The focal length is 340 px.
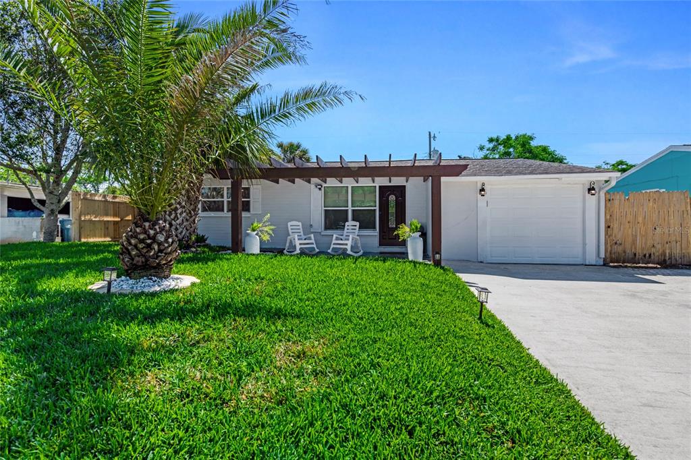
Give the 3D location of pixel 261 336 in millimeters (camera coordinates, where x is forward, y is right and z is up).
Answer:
(2893, -724, -916)

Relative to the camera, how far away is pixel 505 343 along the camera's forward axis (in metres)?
3.20

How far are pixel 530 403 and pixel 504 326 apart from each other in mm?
1775

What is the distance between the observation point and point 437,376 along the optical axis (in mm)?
2346

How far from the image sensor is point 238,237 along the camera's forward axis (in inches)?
352

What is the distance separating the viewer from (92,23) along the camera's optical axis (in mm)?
4480

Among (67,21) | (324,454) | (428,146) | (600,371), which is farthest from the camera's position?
(428,146)

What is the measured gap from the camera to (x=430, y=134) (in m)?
26.5

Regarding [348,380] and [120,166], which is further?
[120,166]

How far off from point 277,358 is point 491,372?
1.60 m

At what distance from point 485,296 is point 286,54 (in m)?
4.68

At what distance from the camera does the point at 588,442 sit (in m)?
1.90

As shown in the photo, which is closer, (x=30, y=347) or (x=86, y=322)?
(x=30, y=347)

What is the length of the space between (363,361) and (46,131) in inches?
518

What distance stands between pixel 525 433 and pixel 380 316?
1.80 meters

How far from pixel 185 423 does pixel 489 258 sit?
378 inches

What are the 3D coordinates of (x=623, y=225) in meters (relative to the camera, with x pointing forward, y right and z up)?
(9.33, 7.72, 0.12)

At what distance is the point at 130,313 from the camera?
133 inches

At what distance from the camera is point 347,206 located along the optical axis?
11359 mm

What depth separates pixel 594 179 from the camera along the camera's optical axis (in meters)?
9.12

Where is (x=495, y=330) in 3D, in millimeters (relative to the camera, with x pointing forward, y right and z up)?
(3574, 1600, -1068)

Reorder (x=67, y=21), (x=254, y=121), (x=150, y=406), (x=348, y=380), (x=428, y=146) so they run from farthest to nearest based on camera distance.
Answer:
(x=428, y=146)
(x=254, y=121)
(x=67, y=21)
(x=348, y=380)
(x=150, y=406)

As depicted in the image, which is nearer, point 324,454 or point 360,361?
point 324,454
